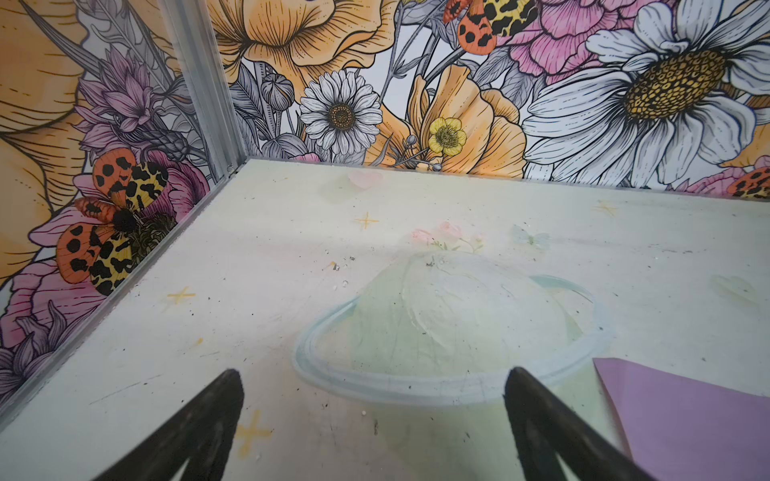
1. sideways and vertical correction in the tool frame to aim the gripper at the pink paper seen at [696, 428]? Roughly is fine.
It's 0.22m to the right and 0.10m down in the gripper's frame.
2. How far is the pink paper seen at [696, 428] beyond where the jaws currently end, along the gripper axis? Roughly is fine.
0.04m or so.
